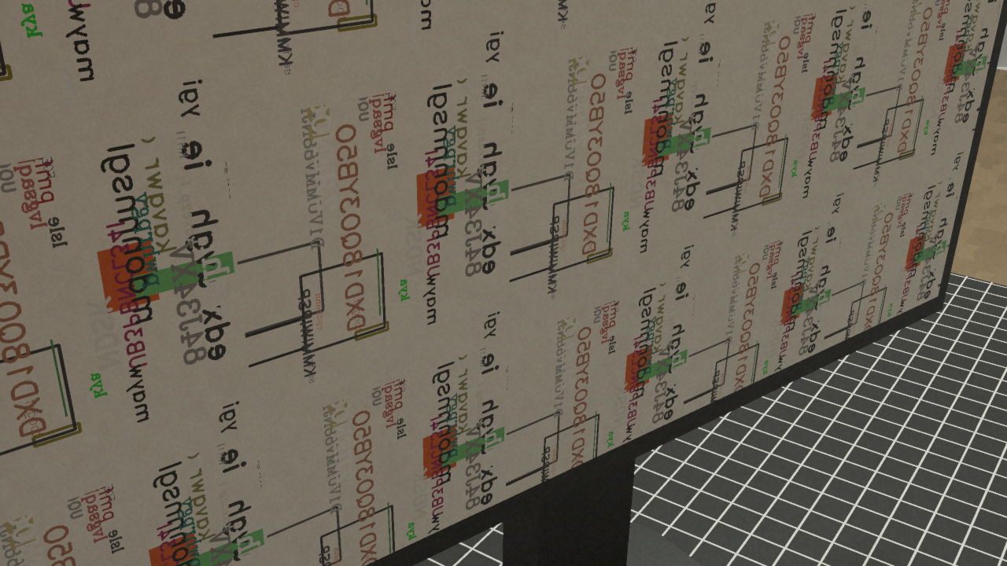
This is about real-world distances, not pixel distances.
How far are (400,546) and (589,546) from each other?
121 millimetres

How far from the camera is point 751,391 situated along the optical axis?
0.49 meters

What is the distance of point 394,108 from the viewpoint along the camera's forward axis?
0.31m

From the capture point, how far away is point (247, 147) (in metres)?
0.29

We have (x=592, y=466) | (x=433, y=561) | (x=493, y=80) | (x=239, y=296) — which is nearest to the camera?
(x=239, y=296)

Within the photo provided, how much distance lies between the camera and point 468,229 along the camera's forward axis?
34.7 centimetres

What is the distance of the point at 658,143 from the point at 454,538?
167 millimetres

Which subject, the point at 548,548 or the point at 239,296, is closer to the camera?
the point at 239,296

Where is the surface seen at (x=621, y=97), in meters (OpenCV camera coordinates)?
(0.041, -0.065, 0.368)

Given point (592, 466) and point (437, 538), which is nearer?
point (437, 538)

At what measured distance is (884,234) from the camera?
51.3 cm

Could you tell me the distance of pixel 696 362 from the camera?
0.46 meters

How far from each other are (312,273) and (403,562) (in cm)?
12.9

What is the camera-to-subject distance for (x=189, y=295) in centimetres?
29.2

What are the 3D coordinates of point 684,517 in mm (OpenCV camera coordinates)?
(109, 141, 632)

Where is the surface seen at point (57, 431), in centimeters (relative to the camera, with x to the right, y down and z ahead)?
(-12.0, 4.0, 28.3)

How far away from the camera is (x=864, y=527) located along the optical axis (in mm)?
627

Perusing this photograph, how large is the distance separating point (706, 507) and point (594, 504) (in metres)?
0.20

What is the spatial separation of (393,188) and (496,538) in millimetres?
343

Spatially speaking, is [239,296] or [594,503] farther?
[594,503]

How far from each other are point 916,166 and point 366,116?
0.31 metres

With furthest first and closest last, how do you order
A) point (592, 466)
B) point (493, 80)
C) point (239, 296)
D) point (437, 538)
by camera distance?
point (592, 466) → point (437, 538) → point (493, 80) → point (239, 296)

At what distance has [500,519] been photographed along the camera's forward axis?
41.2 centimetres
